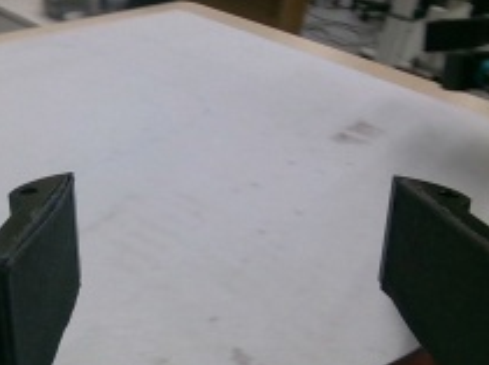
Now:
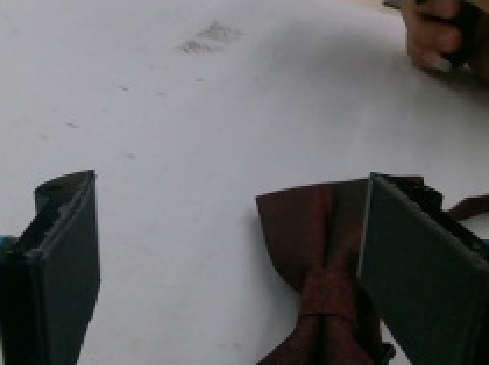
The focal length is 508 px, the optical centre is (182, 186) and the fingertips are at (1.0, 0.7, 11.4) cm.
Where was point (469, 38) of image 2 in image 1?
out of view
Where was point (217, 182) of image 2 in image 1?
[366, 241]
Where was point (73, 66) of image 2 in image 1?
[253, 141]
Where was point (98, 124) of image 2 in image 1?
[275, 187]
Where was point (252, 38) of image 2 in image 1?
[393, 136]
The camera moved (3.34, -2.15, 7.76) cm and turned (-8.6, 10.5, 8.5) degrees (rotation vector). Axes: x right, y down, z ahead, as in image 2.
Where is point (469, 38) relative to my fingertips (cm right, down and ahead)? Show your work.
Match in image 1: out of view, so can't triangulate
Depth: about 29.2 cm
Right of the camera: about 16.7 cm
Down from the camera: about -8.6 cm
From the fingertips = (right, down, depth) - fingertips = (16.7, -8.6, 29.2) - (1.0, 0.7, 11.4) = (15.7, -9.3, 17.8) cm
Is that point where the fingertips would close? no
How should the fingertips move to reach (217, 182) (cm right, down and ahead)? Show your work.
Match in image 1: (366, 241)
Lens distortion: small
With the camera's turn undone = (366, 241) rotated by (8.6, -10.5, -8.5) degrees = (266, 144)
Shift in x = 266 - 217 = 49 px
Pixels from centre = 266 - 182 = 84 px
Depth = (focal length * move right - pixels from centre * move ahead) / shift = (508 * 3.34 - 84 * 7.76) / 49 = (1696.72 - 651.84) / 49 = 1044.88 / 49 = 21.3 cm
Right of the camera = (x - centre x) * depth / focal length = (217 - 182) * 21.3 / 508 = 1.5 cm
Down from the camera = (y - centre y) * depth / focal length = (182 - 186) * 21.3 / 508 = -0.2 cm
From the fingertips = (right, down, depth) - fingertips = (1.5, -0.2, 21.3) - (1.0, 0.7, 11.4) = (0.5, -0.9, 9.9) cm
Is that point where the fingertips would close? no
